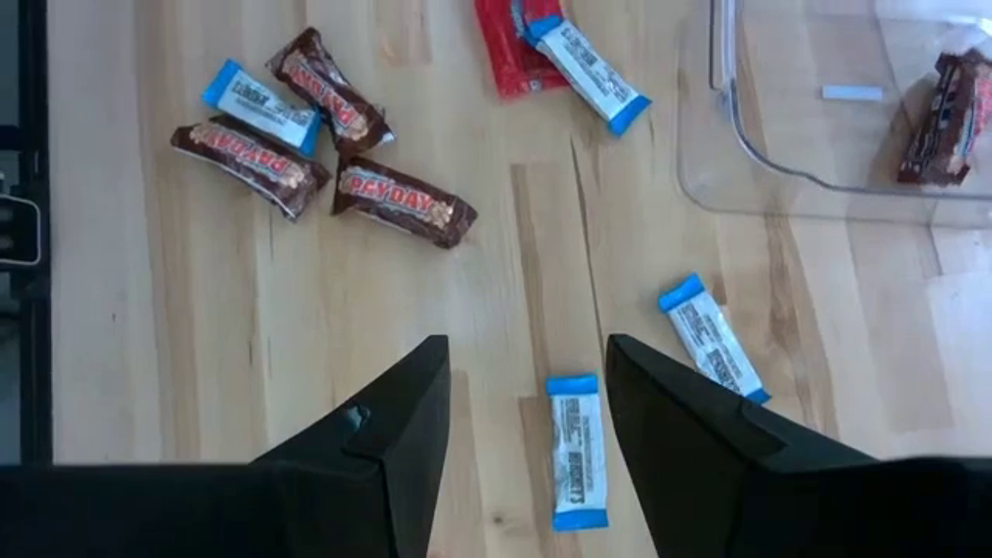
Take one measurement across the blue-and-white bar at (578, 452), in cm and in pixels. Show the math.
True span ≈ 3.1 cm
Endpoints: (552, 454), (603, 451)
Span in pixels = √((603 - 552)² + (454 - 451)²) = 51 px
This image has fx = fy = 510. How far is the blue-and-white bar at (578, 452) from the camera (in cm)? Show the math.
Distance from the camera = focal length · true span / span in pixels = 510 · 3.1 / 51 = 31.0 cm
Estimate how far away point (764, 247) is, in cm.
33.5
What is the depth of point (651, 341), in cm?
32.9
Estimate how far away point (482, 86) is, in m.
0.35
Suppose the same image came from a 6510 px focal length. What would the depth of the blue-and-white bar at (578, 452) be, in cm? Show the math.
Distance from the camera = focal length · true span / span in pixels = 6510 · 3.1 / 51 = 395.7 cm
